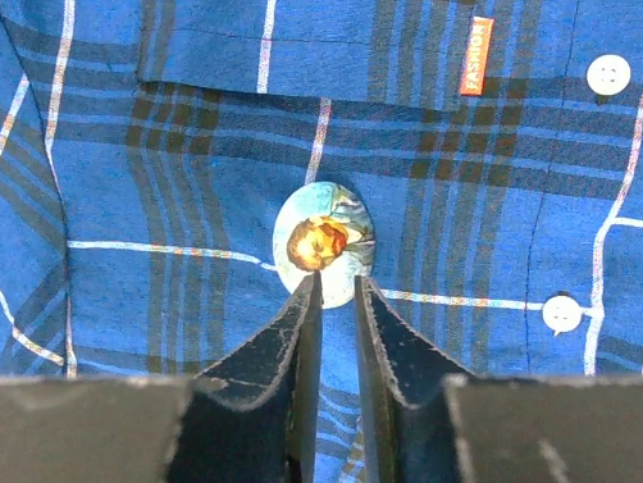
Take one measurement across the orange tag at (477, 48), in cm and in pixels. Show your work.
Real span ≈ 2.6 cm
Edges: (470, 95), (482, 18)
Span in the image = √((482 − 470)² + (95 − 18)²) = 78 px
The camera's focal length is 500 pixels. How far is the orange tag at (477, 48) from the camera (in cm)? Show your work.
Depth = focal length × real span / span in the image = 500 × 2.6 / 78 = 16.7 cm
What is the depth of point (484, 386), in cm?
3.3
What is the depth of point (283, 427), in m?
0.06
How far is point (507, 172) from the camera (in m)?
0.17
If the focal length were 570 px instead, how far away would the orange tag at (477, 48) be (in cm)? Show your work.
Depth = focal length × real span / span in the image = 570 × 2.6 / 78 = 19.0 cm
